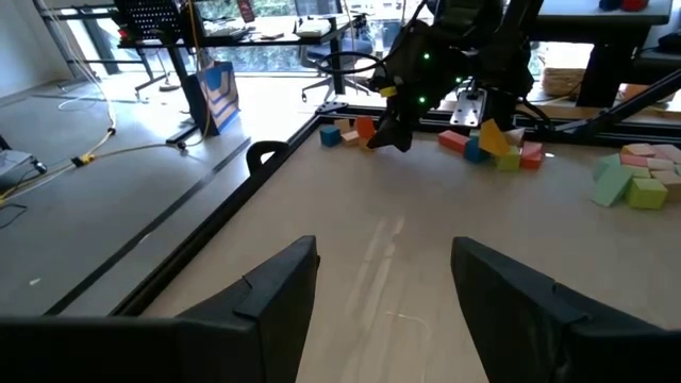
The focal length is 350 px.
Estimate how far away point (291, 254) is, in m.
0.09
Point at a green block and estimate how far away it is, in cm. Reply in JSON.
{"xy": [646, 195], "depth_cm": 44.2}
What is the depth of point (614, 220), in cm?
44.3
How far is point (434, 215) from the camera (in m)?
0.49
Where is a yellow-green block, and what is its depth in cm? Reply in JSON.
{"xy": [509, 160], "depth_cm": 54.5}
